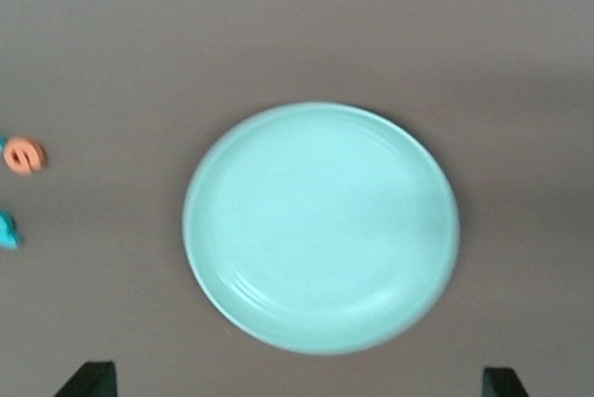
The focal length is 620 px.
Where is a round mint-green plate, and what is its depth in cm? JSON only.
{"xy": [321, 224], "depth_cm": 47.4}
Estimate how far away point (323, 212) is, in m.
0.472
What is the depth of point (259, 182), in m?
0.463
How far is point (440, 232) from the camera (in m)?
0.463
